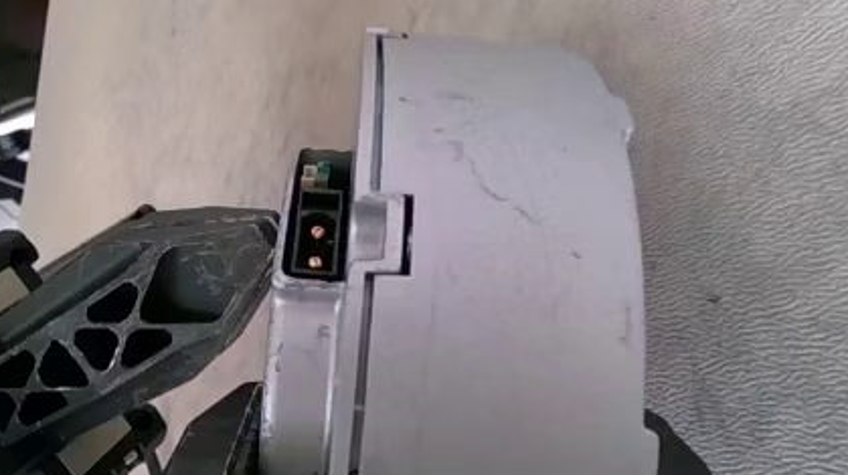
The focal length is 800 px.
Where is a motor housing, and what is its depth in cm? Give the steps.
Location: (474, 393)
Endpoints: (266, 383), (641, 409)
Size in pixels = √((641 - 266)² + (409 - 383)²) = 376 px
True size ≈ 3.5 cm
Depth = focal length × true size / size in pixels = 800 × 3.5 / 376 = 7.4 cm
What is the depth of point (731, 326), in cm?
11.0
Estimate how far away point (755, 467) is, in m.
0.105
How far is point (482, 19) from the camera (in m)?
0.165
